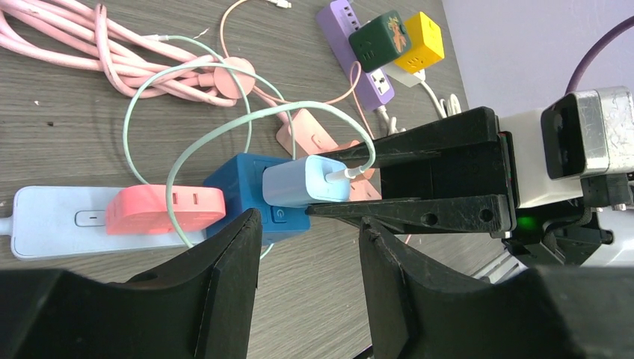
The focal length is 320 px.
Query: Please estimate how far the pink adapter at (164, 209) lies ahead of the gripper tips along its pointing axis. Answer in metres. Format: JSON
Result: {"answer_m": 0.028}
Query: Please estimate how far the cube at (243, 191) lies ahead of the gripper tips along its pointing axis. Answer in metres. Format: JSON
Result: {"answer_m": 0.055}
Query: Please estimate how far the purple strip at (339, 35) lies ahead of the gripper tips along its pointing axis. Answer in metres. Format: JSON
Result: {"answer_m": 0.360}
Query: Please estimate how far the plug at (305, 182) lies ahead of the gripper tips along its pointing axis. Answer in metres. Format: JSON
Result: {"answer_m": 0.044}
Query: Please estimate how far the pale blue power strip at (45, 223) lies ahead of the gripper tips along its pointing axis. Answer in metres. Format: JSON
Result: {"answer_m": 0.024}
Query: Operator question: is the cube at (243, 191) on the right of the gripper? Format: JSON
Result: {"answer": false}
